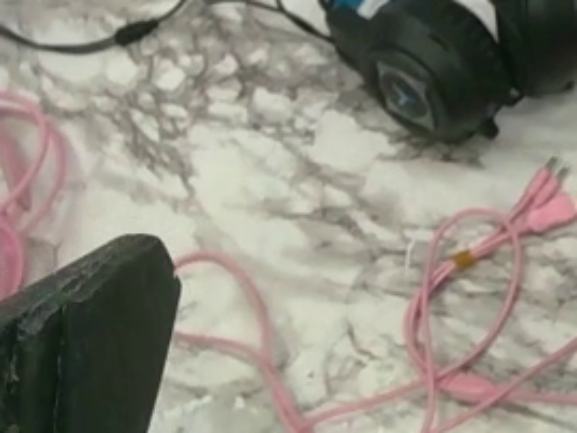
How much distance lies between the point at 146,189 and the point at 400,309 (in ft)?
0.693

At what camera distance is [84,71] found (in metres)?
0.757

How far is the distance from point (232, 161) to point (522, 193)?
0.207 meters

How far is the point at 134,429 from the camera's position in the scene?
14.3 cm

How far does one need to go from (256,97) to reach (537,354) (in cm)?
28.3

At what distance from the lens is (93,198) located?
697 millimetres

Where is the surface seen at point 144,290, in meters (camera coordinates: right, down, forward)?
(-0.020, 0.011, 0.146)

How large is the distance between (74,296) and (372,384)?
1.489 ft

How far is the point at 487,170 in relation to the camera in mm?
598

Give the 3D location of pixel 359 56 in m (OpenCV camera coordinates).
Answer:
(0.046, -0.102, 0.596)

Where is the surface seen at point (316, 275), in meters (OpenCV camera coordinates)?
(0.020, 0.037, 0.608)

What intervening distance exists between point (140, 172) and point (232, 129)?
0.072 metres

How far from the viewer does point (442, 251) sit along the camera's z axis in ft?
1.916

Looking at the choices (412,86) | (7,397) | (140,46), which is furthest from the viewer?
(140,46)

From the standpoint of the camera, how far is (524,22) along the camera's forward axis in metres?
0.536

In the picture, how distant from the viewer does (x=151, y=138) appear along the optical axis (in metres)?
0.704

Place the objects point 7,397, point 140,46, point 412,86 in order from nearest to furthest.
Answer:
1. point 7,397
2. point 412,86
3. point 140,46

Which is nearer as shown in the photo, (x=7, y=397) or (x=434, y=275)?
(x=7, y=397)

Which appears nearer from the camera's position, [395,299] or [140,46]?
[395,299]

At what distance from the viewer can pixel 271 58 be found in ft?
2.303

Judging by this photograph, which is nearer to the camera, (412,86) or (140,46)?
(412,86)

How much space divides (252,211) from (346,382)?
142 mm

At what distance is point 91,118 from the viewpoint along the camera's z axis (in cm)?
73.3
